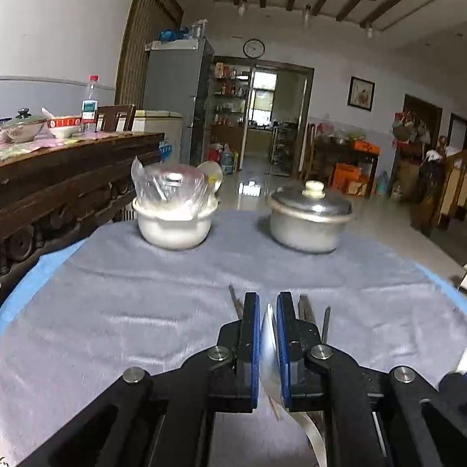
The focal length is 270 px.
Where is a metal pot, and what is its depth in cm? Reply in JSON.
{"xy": [309, 219], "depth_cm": 54.7}
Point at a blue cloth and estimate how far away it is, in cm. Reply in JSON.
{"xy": [37, 277], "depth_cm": 34.1}
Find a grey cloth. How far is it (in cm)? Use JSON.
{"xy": [125, 302], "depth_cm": 36.2}
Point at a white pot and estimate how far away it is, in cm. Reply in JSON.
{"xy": [174, 235], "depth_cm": 50.5}
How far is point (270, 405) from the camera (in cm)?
24.9
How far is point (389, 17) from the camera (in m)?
2.623
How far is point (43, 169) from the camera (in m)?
0.356
